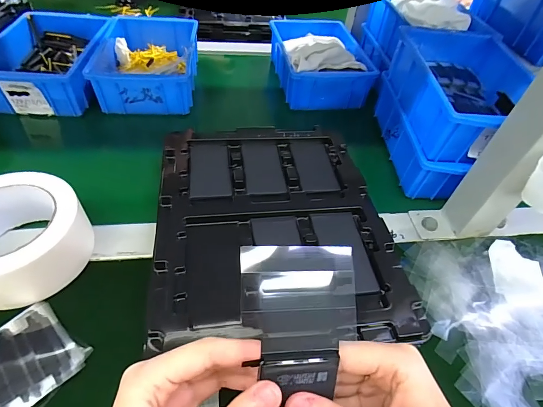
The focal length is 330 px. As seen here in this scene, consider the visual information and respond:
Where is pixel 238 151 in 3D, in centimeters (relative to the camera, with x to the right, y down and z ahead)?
(-4.0, -6.3, 40.5)

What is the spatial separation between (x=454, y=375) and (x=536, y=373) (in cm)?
7.3

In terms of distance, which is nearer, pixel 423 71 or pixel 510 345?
pixel 510 345

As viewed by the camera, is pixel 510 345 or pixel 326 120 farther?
pixel 326 120

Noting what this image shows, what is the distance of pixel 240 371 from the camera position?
0.680 ft

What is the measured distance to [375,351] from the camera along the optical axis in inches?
7.53

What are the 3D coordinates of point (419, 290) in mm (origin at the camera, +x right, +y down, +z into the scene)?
(144, 84, 325)

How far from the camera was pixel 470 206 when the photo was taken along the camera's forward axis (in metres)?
0.35

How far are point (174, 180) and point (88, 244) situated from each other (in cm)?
10.4

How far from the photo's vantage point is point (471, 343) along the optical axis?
29.5 cm

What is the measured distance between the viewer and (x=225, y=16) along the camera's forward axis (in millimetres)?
725

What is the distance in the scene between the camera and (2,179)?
0.31 metres

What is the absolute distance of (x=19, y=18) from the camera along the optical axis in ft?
1.77

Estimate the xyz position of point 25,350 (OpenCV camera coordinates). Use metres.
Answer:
(-0.193, 0.115, 0.262)

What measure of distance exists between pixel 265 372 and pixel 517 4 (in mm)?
627

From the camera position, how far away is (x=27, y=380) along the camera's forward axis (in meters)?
0.25

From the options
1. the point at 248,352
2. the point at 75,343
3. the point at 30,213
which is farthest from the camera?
the point at 30,213

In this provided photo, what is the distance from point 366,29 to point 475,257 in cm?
46.5

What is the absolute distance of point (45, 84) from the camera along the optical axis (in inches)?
17.23

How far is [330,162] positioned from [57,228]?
0.29 metres

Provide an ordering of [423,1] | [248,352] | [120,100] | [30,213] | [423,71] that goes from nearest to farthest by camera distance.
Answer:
[248,352] < [30,213] < [423,71] < [120,100] < [423,1]

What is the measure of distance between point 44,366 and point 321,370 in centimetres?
21.3

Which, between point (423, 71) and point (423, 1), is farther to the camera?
point (423, 1)
